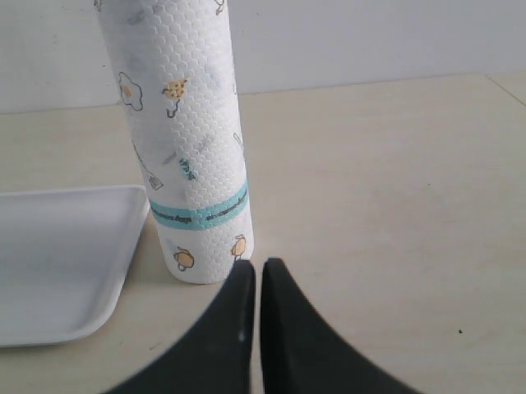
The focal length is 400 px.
**Question:** If the arm jogs its gripper a bit to the left in the camera image, does that move it toward or away from the roll?
**Answer:** Toward

**Question:** Which way should the camera pan to bring the roll to the centre of the view, right or left?
**Answer:** Left

